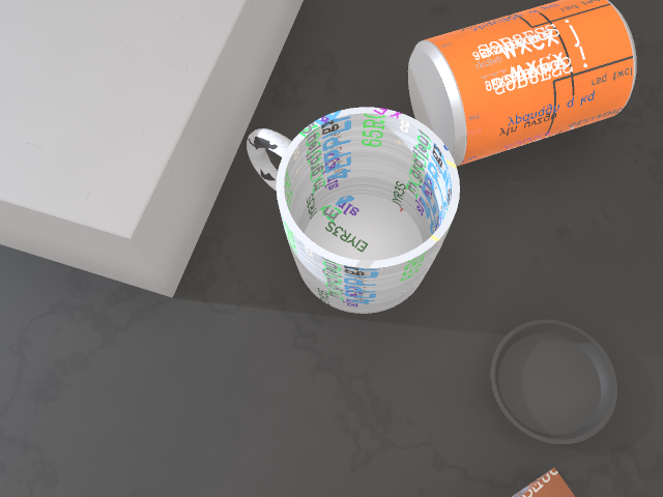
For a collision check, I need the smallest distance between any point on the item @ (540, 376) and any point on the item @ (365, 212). Around 5 cm.
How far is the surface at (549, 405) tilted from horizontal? Around 0°.
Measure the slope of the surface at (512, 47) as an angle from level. Around 3°.
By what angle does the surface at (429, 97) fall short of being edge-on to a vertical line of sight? Around 0°.
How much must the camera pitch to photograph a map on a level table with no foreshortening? Around 23°.
